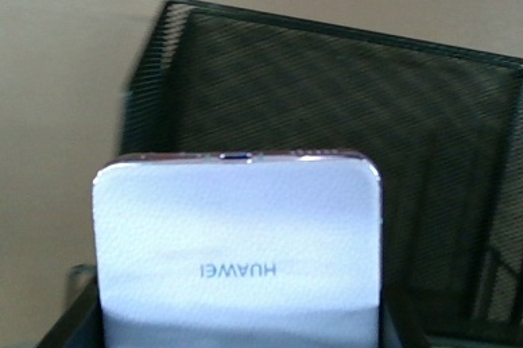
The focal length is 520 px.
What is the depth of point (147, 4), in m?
0.36
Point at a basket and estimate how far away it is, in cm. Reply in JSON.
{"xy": [360, 103], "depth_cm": 36.8}
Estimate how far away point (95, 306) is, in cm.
13.8
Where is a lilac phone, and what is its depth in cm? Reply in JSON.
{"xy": [237, 292], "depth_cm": 13.0}
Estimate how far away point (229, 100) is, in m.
0.36
